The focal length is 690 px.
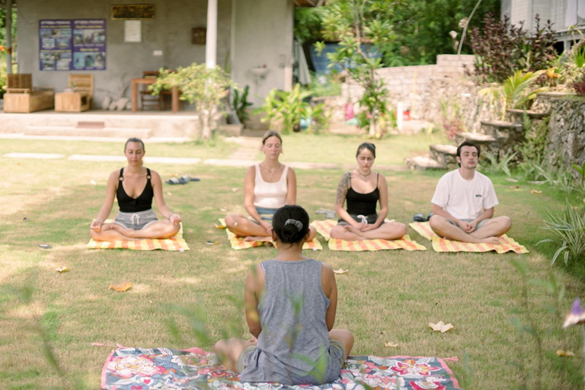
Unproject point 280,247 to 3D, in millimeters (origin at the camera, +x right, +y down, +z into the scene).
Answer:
(-60, 267, 3551)

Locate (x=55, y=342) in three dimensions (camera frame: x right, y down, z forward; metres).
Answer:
(-1.40, 0.87, 4.09)

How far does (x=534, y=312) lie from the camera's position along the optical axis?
4840 mm

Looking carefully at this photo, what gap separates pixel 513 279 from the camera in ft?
18.8

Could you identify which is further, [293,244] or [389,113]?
[389,113]

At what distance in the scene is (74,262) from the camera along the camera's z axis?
19.3 ft

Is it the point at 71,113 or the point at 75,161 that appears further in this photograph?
the point at 71,113

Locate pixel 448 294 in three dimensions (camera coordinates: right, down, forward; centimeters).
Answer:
(119, 76, 529)

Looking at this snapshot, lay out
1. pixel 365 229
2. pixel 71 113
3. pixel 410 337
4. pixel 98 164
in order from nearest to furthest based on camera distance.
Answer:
pixel 410 337 < pixel 365 229 < pixel 98 164 < pixel 71 113

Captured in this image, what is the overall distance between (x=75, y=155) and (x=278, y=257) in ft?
31.9

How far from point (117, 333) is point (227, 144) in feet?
34.8

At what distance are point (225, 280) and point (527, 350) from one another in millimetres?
2375

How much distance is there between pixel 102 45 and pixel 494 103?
10.1 m

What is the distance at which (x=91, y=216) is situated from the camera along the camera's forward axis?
7.74 metres

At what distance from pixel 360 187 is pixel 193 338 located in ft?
10.2

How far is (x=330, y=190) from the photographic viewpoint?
9859 mm

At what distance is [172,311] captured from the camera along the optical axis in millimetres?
4672

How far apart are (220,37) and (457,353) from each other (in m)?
14.0

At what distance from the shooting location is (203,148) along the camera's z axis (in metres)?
14.1

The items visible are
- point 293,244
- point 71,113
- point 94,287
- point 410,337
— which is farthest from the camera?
point 71,113

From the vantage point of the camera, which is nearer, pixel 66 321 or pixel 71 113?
pixel 66 321

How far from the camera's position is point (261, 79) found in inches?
703

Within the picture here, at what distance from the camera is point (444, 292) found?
535cm
